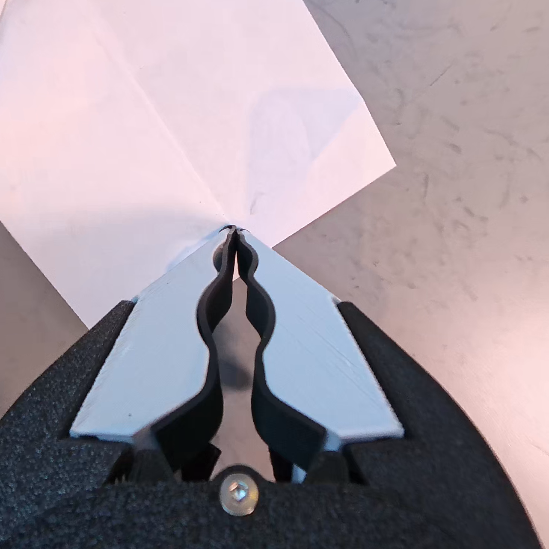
The image puts the point at (407, 200) at a depth of 15.7 cm.
The direct distance between the point at (70, 63) and the point at (431, 133) works out to 16.0 cm.
Taking depth into account, the point at (344, 129) and the point at (211, 358) are 12.0 cm apart.
The distance between the lens and the point at (123, 287) is 15.1 cm.
The camera is separated from the point at (344, 129) by 15.3 cm.
